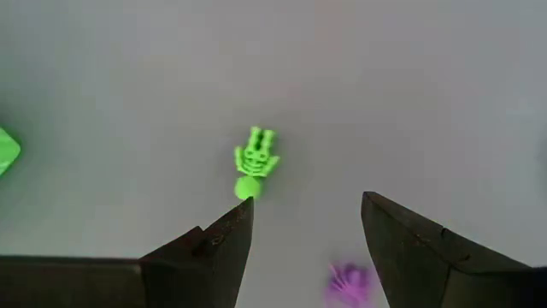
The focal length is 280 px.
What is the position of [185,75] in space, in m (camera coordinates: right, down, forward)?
(-0.045, -0.040, 0.137)

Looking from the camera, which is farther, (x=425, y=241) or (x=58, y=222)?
(x=58, y=222)

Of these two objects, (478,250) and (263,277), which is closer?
(478,250)

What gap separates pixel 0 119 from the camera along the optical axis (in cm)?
14.3

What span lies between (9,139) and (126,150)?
56 mm

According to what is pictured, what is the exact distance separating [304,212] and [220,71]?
8.2cm

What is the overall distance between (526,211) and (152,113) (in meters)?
0.19

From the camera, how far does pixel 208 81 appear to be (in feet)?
0.45

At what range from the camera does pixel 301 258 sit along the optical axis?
14.2 cm

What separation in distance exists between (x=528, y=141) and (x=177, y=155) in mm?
172

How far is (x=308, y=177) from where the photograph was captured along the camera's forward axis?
138 millimetres

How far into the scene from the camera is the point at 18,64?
14.1 centimetres

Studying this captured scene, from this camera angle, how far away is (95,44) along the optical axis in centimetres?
13.8

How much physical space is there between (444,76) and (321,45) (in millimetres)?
60

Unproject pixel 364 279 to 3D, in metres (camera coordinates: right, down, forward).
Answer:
(0.045, 0.063, 0.141)

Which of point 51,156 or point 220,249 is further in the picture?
point 51,156

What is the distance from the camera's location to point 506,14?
12.6 cm

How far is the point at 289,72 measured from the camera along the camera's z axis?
13.4cm

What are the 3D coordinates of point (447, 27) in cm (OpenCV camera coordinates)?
(8.0, -6.0, 12.8)

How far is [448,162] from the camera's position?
0.13 m

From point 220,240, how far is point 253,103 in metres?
0.08
